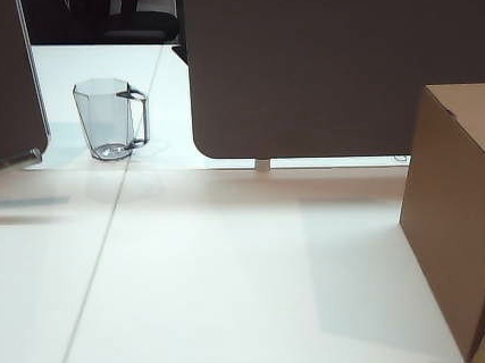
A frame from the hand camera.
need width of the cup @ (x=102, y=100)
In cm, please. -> 9.9cm or so.
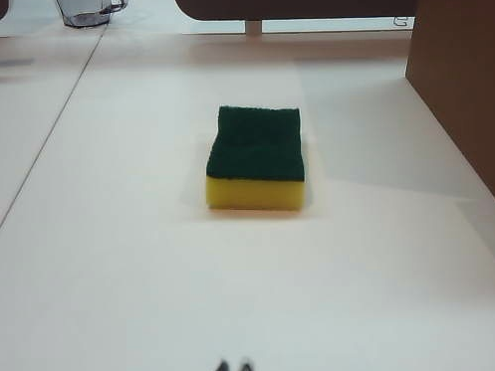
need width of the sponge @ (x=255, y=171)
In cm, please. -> 6.8cm or so.
